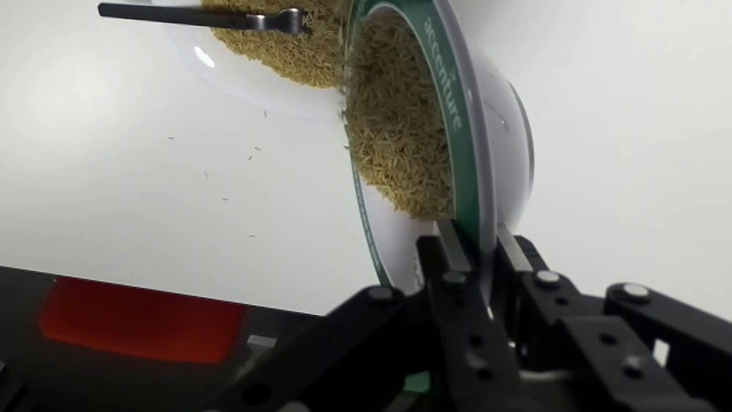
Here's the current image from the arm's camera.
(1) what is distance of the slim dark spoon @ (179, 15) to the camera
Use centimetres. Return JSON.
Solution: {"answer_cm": 39.7}
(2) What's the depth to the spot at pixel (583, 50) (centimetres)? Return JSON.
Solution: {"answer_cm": 36.9}
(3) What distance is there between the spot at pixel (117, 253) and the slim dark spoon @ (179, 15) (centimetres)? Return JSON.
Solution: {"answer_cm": 50.3}
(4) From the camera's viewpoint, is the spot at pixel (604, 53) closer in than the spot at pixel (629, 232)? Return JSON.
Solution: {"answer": true}
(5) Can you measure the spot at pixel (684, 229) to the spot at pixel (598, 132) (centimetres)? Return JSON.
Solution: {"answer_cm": 13.5}
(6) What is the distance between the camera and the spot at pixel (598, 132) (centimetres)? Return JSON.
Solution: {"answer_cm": 41.2}
